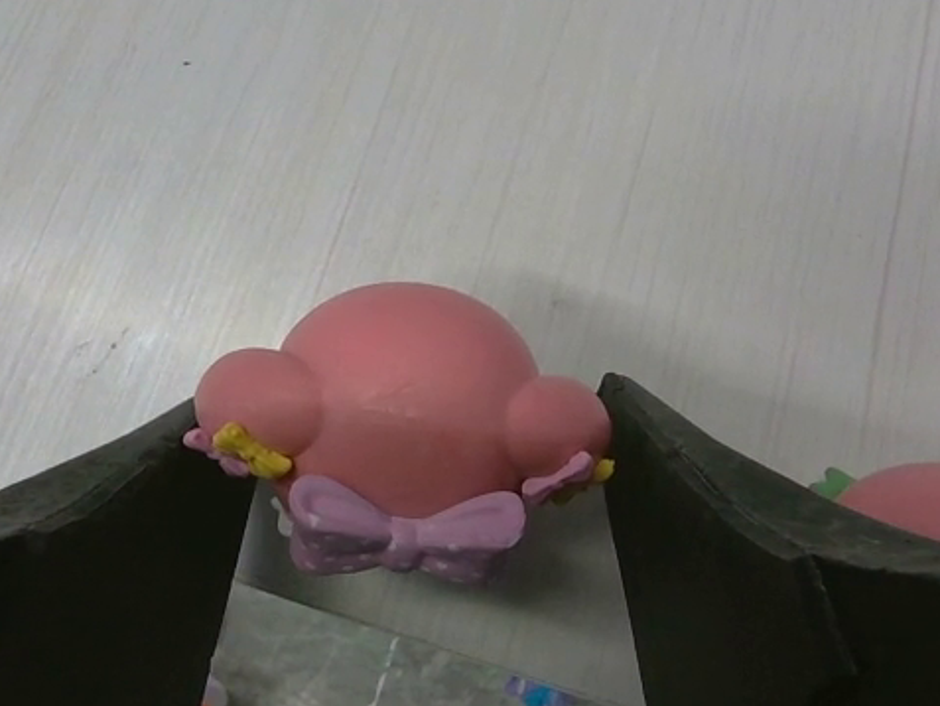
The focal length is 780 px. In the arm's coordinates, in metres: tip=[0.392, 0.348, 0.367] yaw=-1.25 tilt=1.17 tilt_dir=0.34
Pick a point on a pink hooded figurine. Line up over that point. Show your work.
Pink hooded figurine: pixel (406, 428)
Where the gripper would land: (426, 394)
Gap right in the picture ~ 0.001 m
Gap up in the picture ~ -0.012 m
Picture right, in the arm's axes = (cos(yaw), sin(yaw)) = (cos(-1.25), sin(-1.25)) = (0.315, -0.949)
Picture up, in the arm's axes = (-sin(yaw), cos(yaw)) = (0.949, 0.315)
Move = gap right * picture right + gap up * picture up = 0.001 * (0.315, -0.949) + (-0.012) * (0.949, 0.315) = (-0.011, -0.005) m
New position = tip + move = (0.392, 0.348) + (-0.011, -0.005) = (0.381, 0.343) m
Length of the move = sqrt((-0.011)**2 + (-0.005)**2) = 0.012 m
Already lined up (within 0.02 m)? 0.012 < 0.02, so yes
